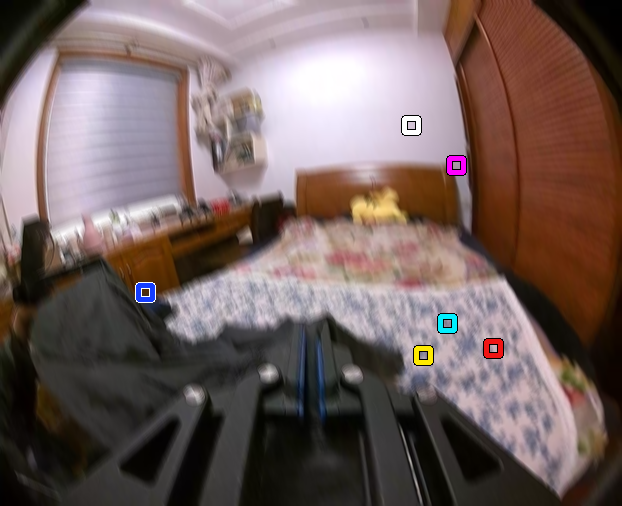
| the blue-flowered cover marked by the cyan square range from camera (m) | 0.60 |
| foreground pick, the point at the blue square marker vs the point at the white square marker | point at the blue square marker |
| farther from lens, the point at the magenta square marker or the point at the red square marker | point at the magenta square marker |
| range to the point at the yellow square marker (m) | 0.50 |
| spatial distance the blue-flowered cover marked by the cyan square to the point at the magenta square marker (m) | 1.77 |
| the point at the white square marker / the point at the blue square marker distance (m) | 2.42 |
